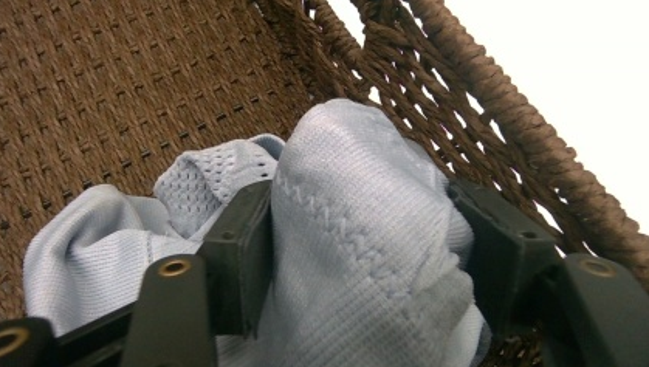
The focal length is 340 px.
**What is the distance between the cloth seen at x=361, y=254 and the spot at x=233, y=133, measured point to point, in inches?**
approx. 6.3 in

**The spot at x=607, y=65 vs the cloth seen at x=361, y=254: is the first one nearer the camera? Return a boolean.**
false

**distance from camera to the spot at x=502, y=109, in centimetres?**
approx. 9.8 cm

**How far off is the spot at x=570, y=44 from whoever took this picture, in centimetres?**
approx. 25.1 cm

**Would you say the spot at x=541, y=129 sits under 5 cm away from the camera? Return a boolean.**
false

